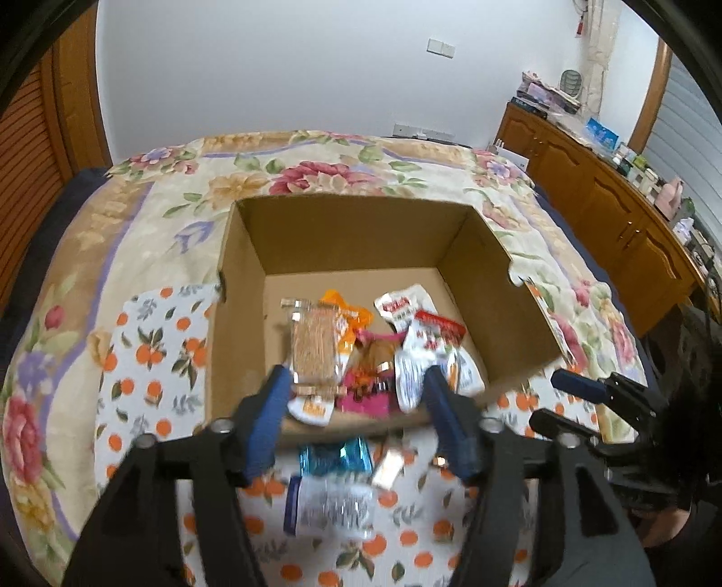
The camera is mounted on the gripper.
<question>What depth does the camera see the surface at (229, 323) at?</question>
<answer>8.4 inches</answer>
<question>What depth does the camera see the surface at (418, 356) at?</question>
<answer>11.7 inches</answer>
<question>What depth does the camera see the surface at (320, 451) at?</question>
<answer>9.4 inches</answer>
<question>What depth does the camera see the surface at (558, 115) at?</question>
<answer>39.8 inches</answer>
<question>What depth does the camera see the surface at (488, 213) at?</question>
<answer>25.6 inches</answer>
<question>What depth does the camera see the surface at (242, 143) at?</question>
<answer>26.1 inches</answer>
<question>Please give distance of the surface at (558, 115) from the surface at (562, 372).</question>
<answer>67.5 inches</answer>
